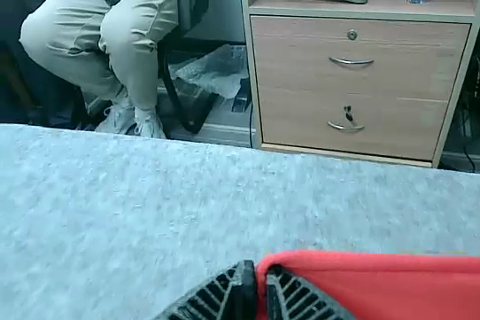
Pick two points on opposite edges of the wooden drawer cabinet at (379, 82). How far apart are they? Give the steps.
Physical size ≈ 50.0 cm
Edge pixels: (251, 82), (461, 82)
Size in the image = 461 - 251 = 210 px
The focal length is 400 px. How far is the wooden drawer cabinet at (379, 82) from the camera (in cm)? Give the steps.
Depth = focal length * physical size / size in the image = 400 * 50.0 / 210 = 95.2 cm
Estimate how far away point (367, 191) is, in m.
0.333
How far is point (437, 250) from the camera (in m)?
0.288
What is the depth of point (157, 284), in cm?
30.5
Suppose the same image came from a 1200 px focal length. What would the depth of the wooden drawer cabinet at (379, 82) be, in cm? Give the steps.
Depth = focal length * physical size / size in the image = 1200 * 50.0 / 210 = 285.7 cm
